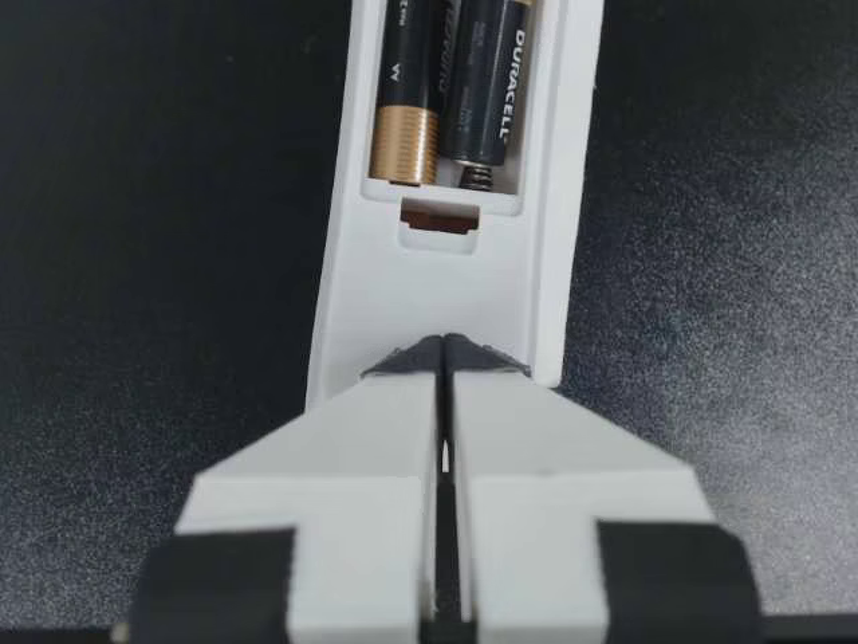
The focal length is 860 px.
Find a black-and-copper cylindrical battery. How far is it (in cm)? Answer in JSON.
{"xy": [409, 79], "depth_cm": 17.4}
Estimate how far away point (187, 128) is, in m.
0.190
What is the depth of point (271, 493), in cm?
6.5
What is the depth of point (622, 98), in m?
0.195
